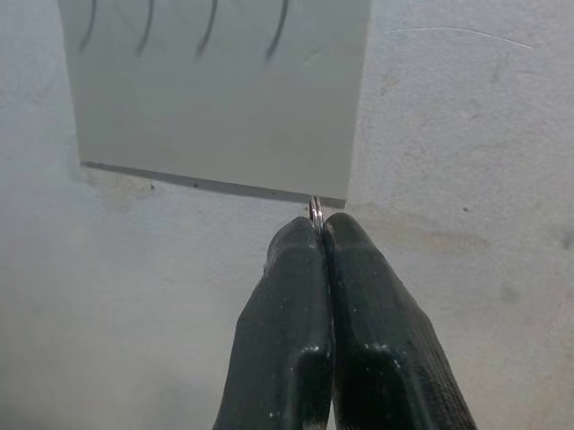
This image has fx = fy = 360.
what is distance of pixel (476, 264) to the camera Around 28.7 centimeters.
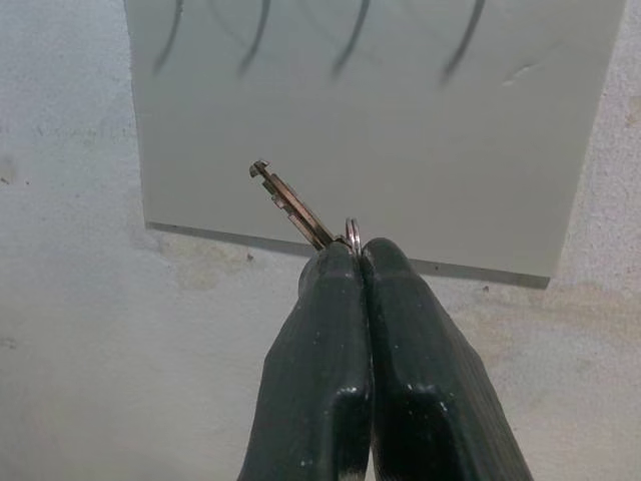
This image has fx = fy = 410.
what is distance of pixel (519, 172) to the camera Around 22.7 centimeters.
